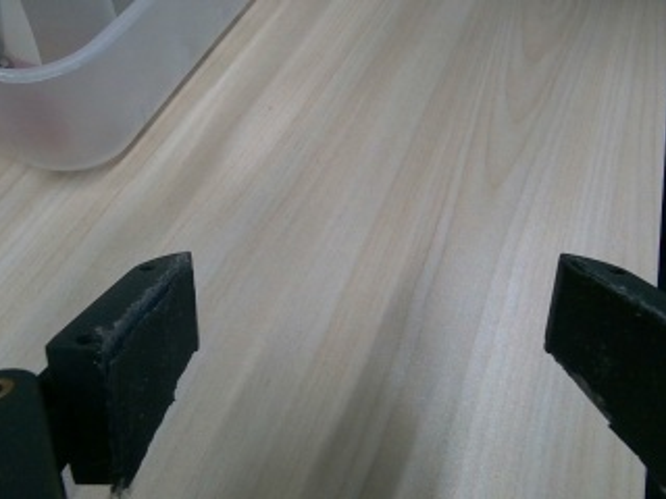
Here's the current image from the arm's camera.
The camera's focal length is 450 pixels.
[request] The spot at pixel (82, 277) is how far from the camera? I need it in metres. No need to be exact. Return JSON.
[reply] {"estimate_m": 0.14}
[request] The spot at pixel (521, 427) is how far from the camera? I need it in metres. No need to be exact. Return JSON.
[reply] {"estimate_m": 0.14}
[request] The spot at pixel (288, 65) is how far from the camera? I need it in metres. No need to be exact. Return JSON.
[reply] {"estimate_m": 0.19}
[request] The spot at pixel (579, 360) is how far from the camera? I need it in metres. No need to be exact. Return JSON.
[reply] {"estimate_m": 0.09}
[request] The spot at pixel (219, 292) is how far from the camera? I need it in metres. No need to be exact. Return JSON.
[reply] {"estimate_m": 0.14}
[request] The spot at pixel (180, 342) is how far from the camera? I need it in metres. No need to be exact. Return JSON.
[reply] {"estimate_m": 0.08}
